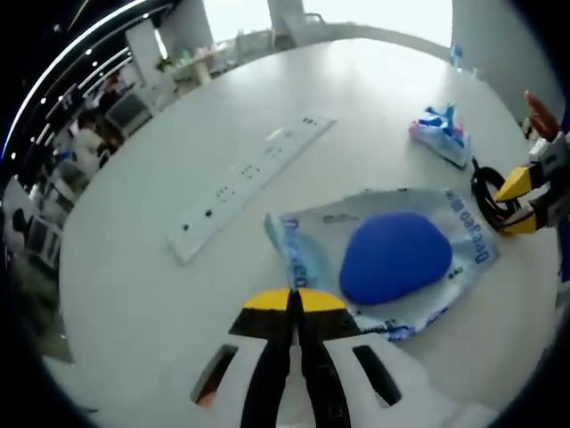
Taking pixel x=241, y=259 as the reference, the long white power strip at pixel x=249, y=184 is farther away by 4.9 cm.
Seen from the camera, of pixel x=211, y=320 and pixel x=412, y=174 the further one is pixel x=412, y=174.
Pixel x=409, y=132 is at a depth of 23.7 cm.
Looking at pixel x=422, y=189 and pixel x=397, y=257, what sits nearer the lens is pixel x=397, y=257.
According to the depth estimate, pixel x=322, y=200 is 19.1 cm from the camera.
